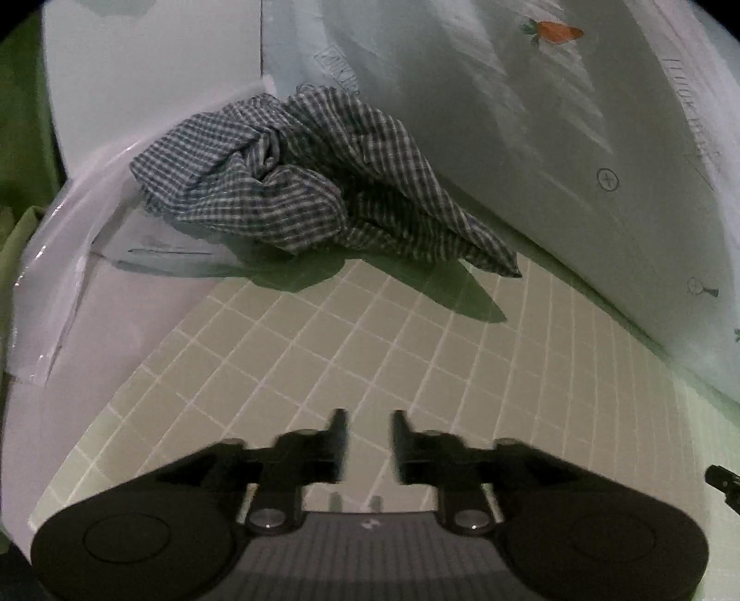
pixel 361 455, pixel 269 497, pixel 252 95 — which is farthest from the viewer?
pixel 252 95

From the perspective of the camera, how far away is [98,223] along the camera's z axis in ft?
0.963

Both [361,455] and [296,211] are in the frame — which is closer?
[361,455]

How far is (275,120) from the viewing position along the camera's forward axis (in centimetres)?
30.2

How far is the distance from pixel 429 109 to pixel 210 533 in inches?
19.11

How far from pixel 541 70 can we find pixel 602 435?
405 mm

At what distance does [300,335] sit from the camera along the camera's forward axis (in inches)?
11.92

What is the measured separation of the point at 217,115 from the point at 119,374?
302 mm

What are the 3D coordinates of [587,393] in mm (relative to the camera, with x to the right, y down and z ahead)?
(239, 68, 329)

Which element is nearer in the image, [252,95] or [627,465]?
[627,465]

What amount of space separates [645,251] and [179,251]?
1.798ft

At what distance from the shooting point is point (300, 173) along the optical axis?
0.317 metres

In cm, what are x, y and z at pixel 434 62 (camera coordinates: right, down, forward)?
(7.6, -33.3, 32.4)

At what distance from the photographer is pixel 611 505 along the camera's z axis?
5.4 cm

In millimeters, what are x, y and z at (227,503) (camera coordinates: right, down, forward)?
(-32, 37, 64)

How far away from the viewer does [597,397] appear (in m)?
0.327

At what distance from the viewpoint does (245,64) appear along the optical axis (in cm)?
41.6

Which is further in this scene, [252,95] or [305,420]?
[252,95]

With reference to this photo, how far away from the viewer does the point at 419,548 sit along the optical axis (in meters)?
0.052

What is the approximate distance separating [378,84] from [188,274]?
1.191 feet

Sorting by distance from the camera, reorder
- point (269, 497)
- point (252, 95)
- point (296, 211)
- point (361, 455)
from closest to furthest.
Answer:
point (269, 497) < point (361, 455) < point (296, 211) < point (252, 95)

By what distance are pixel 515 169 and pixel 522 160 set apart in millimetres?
18

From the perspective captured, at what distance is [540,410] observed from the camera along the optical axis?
0.999 feet
